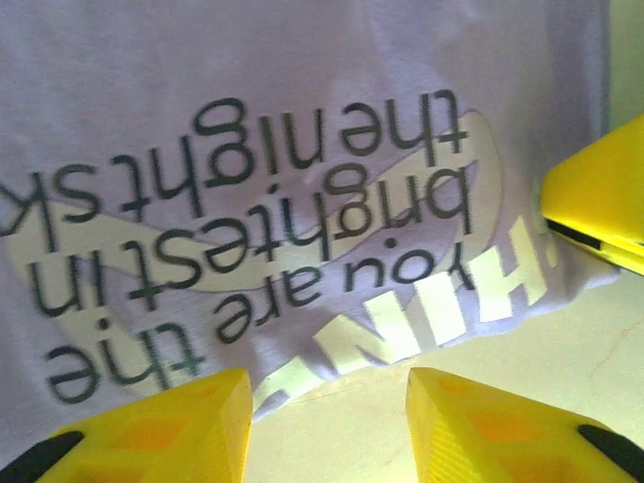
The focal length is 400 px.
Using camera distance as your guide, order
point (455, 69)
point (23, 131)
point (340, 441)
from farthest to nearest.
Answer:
point (340, 441) → point (455, 69) → point (23, 131)

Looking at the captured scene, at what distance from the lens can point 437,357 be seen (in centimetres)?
16.6

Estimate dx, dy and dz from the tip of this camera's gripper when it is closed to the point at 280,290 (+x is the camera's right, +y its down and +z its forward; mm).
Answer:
(-15, -19, 34)

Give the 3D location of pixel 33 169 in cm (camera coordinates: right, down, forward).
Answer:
(-8.3, -2.1, 11.2)

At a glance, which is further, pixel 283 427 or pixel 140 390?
pixel 283 427

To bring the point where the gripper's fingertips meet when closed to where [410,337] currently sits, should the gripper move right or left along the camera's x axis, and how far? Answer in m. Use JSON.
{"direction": "right", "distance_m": 0.029}

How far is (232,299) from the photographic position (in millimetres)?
126

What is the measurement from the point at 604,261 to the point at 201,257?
144 mm

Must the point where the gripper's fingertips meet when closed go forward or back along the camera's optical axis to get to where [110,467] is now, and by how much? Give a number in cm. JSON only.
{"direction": "back", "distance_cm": 3.5}

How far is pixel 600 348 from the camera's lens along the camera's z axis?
0.631 feet

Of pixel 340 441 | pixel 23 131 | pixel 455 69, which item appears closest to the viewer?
pixel 23 131

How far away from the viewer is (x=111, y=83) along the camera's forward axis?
0.11m

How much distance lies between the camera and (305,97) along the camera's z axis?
124 mm

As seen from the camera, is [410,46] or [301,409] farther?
[301,409]

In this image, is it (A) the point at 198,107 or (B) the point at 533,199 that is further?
(B) the point at 533,199

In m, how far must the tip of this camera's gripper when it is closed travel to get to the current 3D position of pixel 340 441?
0.08

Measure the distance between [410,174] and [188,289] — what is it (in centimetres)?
8.1

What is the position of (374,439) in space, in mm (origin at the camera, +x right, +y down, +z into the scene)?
(22, 83, 165)

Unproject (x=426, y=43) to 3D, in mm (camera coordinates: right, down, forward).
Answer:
(35, -66, 131)

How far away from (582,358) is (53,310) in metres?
0.22

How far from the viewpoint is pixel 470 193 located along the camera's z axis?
138 mm

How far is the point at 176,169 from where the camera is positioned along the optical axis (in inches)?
4.69

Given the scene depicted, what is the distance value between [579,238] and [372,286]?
0.227ft

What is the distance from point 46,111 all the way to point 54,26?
0.90 inches

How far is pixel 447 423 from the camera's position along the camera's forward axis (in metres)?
0.07

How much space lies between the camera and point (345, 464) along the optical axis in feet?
0.54

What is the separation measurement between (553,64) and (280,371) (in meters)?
0.15
